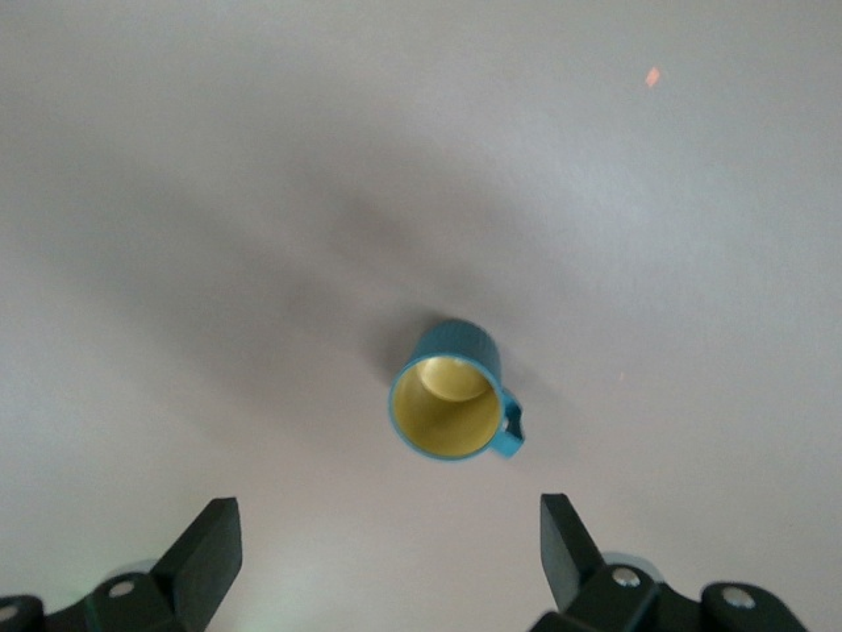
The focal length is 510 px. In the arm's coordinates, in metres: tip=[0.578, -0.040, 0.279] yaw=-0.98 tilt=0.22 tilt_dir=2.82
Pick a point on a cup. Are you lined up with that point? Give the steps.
Cup: at (451, 408)
Where the gripper would land: (464, 307)
Gap right in the picture: about -0.009 m
Gap up in the picture: about -0.083 m
Picture right, in the arm's axes = (cos(yaw), sin(yaw)) = (cos(-0.98), sin(-0.98)) = (0.557, -0.830)
Picture up, in the arm's axes = (-sin(yaw), cos(yaw)) = (0.830, 0.557)
Move = gap right * picture right + gap up * picture up = -0.009 * (0.557, -0.830) + (-0.083) * (0.830, 0.557) = (-0.074, -0.039) m
Target = tip + move = (0.578, -0.040) + (-0.074, -0.039) = (0.504, -0.079) m
Distance to move = sqrt((-0.074)^2 + (-0.039)^2) = 0.084 m
Lined up (within 0.02 m)? 0.084 >= 0.02, so no
